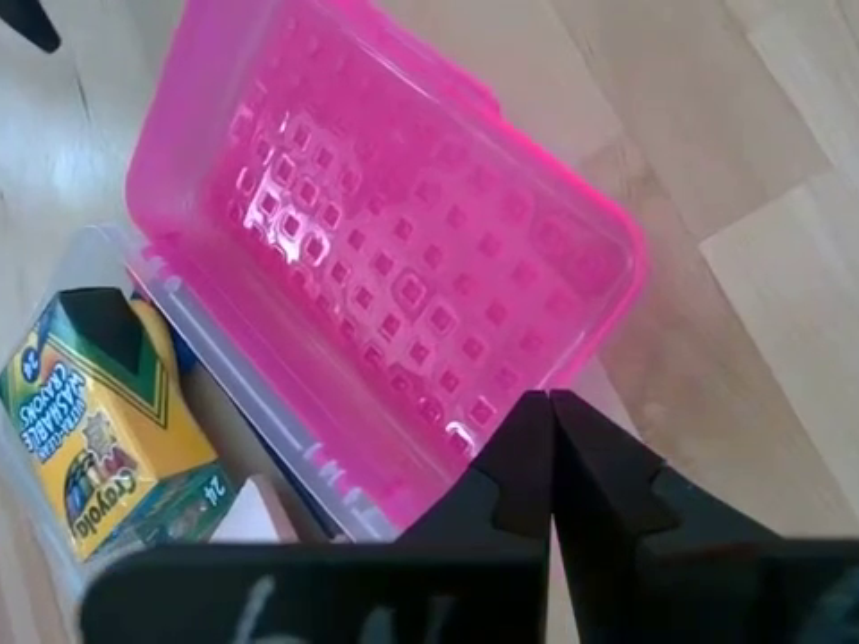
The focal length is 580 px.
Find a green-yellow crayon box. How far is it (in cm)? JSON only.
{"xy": [111, 439], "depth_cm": 23.4}
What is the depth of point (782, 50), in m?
0.187
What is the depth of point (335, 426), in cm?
22.6
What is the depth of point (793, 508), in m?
0.181
